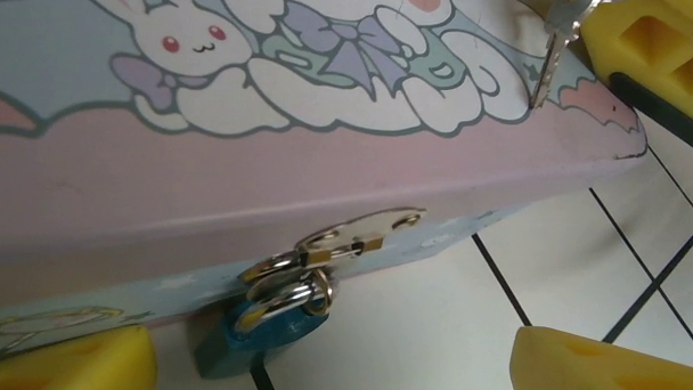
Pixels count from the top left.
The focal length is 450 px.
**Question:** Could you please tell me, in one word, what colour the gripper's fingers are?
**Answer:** Yellow

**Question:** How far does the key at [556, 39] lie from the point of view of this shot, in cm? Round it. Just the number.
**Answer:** 9

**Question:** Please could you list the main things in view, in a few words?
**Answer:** Decorated box, padlock, metal clasp, key, gripper fingers

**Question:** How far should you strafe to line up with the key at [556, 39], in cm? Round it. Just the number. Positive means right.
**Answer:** +5

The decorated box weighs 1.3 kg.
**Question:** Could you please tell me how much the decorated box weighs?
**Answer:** 1.3 kg

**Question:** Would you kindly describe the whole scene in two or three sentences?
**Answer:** A pastel box decorated with cartoon white rabbit-like characters sits on a white surface crossed by dark lines. A padlock hangs from the metal clasp on its front, and a metal key is near the top right. Parts of a gripper show at the edges of the photo.

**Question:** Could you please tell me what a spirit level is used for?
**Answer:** A spirit level is used to check whether a surface is perfectly horizontal or vertical.

